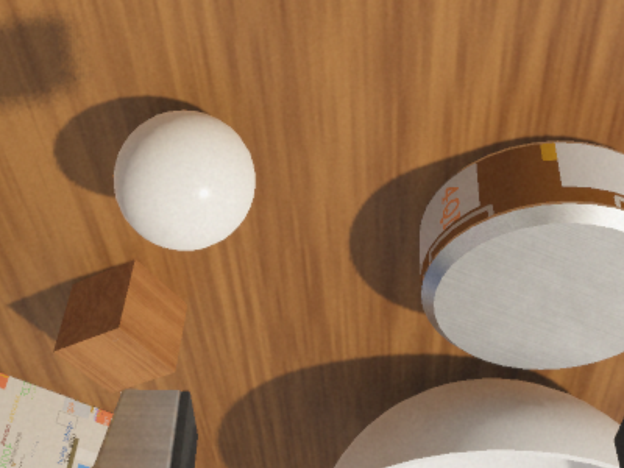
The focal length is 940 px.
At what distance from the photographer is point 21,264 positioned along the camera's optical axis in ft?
1.178

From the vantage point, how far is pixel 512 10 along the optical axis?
0.261 metres

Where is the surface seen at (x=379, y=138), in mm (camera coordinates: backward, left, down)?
(-300, -22, -31)

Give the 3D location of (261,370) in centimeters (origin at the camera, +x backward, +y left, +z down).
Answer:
(-40.4, 2.2, 5.9)

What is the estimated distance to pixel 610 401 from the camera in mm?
408

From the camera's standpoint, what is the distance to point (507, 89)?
282 millimetres

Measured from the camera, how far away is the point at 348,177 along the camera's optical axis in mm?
314

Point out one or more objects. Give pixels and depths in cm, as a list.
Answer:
- can (551, 256): 28.5 cm
- cube (122, 328): 33.3 cm
- ball (184, 180): 26.8 cm

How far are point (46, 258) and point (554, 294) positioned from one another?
0.187 meters

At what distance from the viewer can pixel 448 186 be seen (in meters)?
0.304

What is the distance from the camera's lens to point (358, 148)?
30.4 cm

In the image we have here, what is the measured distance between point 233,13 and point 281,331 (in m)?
0.154

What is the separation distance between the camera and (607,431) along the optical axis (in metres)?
0.352
